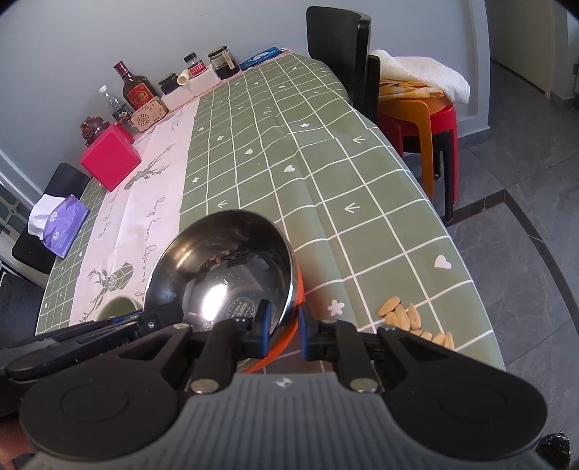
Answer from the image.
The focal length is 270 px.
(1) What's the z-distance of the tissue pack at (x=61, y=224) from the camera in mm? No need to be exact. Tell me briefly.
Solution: 505 millimetres, roughly.
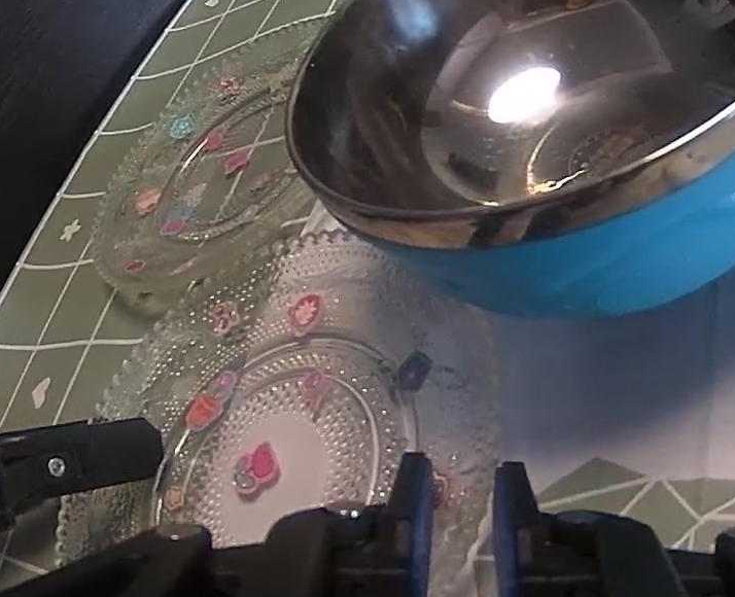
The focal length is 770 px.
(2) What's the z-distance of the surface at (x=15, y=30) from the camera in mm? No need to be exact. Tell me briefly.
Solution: 468 millimetres, roughly.
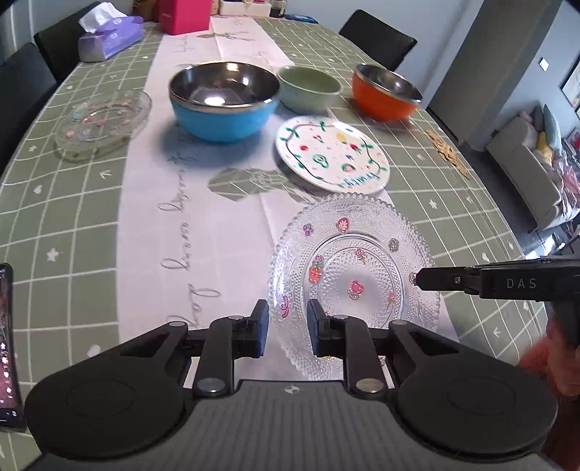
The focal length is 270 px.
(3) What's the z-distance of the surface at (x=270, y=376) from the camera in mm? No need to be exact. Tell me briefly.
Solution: 179 millimetres, roughly.
